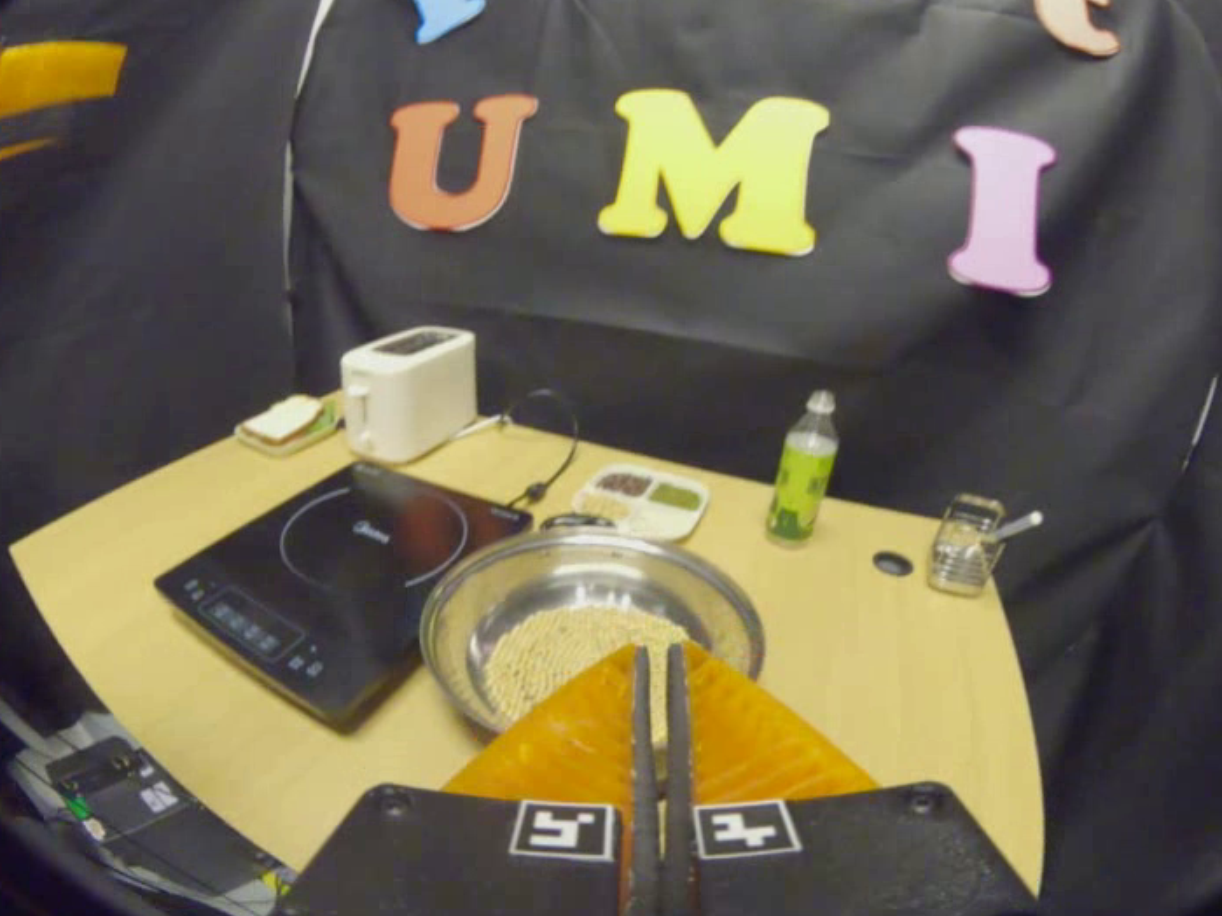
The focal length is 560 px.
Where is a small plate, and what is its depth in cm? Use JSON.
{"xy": [640, 495], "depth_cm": 72.9}
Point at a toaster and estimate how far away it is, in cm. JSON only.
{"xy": [408, 373], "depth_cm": 70.0}
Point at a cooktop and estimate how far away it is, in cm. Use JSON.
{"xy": [306, 588], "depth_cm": 41.4}
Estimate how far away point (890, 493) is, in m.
0.88
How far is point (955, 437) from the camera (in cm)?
81.5
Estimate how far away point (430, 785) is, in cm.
30.4
